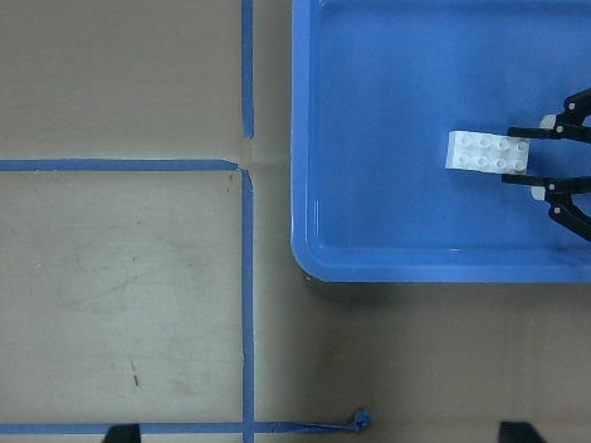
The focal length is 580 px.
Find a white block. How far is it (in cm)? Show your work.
Position in the image: (491, 154)
Opposite edges: (448, 148), (527, 157)
Size in pixels = sqrt((527 - 448)^2 + (157 - 148)^2) = 80 px
True size ≈ 6.7 cm
Depth = focal length * true size / size in pixels = 580 * 6.7 / 80 = 48.6 cm
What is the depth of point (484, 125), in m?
0.51
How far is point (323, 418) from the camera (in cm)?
53.2
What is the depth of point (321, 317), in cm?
52.4
